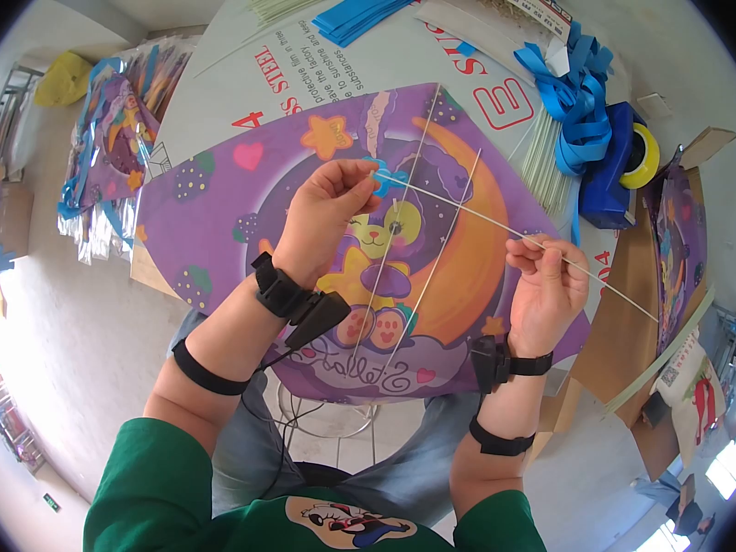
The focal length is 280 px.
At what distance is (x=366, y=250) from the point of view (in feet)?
1.149

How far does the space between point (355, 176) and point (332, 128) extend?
96 mm

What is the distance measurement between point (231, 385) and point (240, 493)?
0.238m

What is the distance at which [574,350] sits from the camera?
399mm

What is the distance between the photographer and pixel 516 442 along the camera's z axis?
0.264 m

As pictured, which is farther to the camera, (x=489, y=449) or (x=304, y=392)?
(x=304, y=392)

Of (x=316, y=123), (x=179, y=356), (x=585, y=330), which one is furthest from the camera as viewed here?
(x=585, y=330)

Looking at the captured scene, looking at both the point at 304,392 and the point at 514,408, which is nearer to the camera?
the point at 514,408

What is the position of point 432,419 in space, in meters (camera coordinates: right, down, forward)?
(0.113, 0.246, 0.434)

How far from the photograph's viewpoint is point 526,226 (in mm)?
339

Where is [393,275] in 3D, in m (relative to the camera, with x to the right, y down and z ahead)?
(0.032, 0.000, 0.359)

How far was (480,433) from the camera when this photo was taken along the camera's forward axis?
0.972 feet

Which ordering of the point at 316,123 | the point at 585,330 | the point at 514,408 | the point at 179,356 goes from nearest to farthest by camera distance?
the point at 179,356 → the point at 514,408 → the point at 316,123 → the point at 585,330

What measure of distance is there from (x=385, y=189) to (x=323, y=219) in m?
0.121

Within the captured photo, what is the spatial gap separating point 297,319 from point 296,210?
10.4 cm

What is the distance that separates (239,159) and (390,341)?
0.318 meters

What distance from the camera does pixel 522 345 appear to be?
262mm

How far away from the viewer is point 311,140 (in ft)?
1.057

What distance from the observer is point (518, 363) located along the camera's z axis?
0.265 metres

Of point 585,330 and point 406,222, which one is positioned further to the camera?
point 585,330

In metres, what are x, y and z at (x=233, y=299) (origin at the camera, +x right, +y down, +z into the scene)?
(-0.127, 0.022, 0.246)

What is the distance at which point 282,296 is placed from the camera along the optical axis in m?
0.244

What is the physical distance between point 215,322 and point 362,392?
25.0cm
